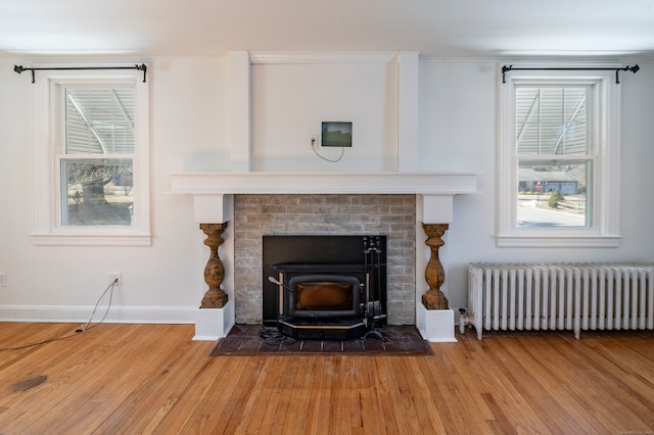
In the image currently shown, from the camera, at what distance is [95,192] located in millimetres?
3480

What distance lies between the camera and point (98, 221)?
349 cm

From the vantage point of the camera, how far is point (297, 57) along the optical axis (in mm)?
3199

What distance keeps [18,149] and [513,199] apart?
443 cm

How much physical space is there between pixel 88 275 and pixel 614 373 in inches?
165

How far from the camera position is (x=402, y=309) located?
331 centimetres

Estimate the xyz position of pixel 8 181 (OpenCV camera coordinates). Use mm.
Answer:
(-2850, -325, 3396)

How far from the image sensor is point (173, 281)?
11.2ft

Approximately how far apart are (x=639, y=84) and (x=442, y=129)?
5.79 ft

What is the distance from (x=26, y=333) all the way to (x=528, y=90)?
15.9 ft

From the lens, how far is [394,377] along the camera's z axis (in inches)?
98.0

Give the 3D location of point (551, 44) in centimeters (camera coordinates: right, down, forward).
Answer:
(177, -137, 300)

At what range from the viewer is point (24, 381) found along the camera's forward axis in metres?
2.44

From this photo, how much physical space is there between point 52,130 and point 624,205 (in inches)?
203

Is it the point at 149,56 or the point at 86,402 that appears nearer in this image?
the point at 86,402

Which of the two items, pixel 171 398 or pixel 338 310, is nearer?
pixel 171 398

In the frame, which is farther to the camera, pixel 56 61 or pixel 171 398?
pixel 56 61

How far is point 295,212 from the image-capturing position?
3318 millimetres

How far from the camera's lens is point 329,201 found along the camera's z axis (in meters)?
3.31

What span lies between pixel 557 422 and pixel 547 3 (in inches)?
96.2

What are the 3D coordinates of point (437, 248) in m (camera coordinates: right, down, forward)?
(0.91, 0.26, 3.11)
